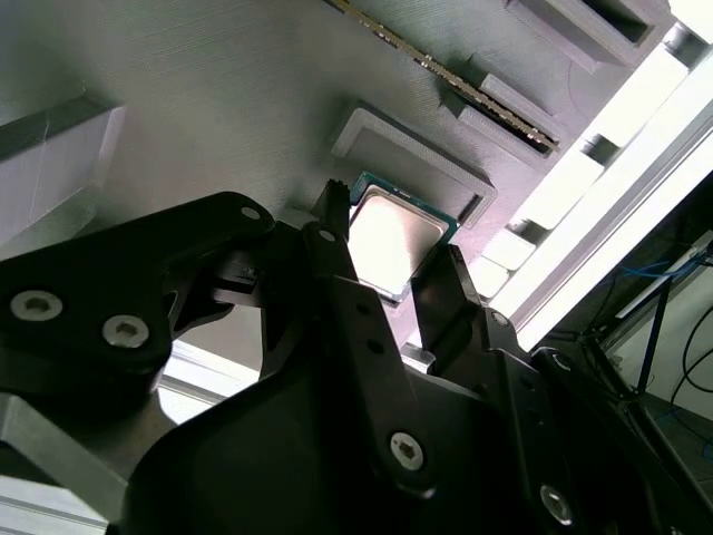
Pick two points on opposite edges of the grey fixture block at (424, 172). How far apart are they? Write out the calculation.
Physical size ≈ 5.9 cm
Endpoints: (340, 126), (486, 207)
Size in pixels = sqrt((486 - 340)^2 + (207 - 126)^2) = 167 px
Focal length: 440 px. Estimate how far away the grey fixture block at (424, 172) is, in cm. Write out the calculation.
Distance = focal length * physical size / size in pixels = 440 * 5.9 / 167 = 15.5 cm
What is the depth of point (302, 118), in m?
0.151
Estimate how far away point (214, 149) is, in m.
0.157
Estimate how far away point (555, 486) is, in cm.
7.0
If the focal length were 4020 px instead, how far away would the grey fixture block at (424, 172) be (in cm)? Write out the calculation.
Distance = focal length * physical size / size in pixels = 4020 * 5.9 / 167 = 142.0 cm
